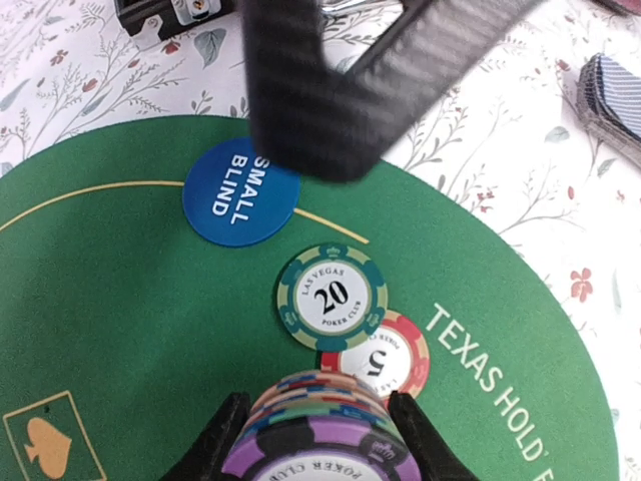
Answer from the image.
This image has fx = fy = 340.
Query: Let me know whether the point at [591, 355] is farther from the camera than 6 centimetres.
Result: yes
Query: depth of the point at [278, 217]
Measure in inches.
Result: approx. 5.1 inches
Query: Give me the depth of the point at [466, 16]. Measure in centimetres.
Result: approx. 3.3 centimetres
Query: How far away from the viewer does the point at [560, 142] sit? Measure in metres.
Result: approx. 0.153 metres
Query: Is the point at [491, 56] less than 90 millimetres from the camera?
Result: no
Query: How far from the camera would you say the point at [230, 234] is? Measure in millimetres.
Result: approx. 128 millimetres
